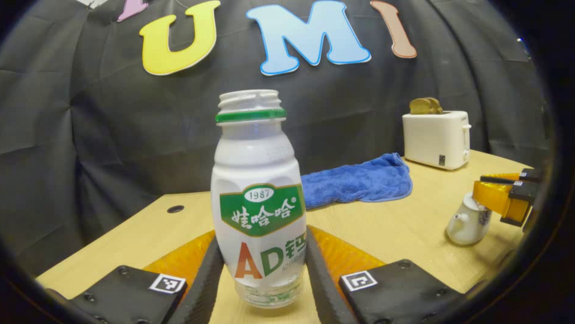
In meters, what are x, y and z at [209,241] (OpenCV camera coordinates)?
(-0.050, 0.062, 0.113)

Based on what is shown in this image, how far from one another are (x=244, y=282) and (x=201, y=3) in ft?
3.001

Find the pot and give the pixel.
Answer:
(467, 221)

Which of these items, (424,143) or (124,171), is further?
(124,171)

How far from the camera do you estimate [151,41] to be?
18.95 inches

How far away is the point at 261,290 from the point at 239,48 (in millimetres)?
689

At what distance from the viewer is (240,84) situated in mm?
562

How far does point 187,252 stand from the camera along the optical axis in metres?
0.095

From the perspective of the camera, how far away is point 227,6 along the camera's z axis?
18.75 inches

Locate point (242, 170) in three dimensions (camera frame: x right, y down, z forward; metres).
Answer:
(-0.021, 0.005, 0.091)

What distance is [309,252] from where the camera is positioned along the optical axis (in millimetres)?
112

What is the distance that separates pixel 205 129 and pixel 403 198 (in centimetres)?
62.2

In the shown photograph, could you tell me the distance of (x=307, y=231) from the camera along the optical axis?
0.136 m

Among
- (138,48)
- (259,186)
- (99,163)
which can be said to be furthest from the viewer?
(99,163)

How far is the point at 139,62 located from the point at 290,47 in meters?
0.596

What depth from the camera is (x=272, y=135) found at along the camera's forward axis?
9.8 cm

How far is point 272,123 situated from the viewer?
9.7 centimetres

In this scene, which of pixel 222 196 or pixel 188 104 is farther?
pixel 188 104
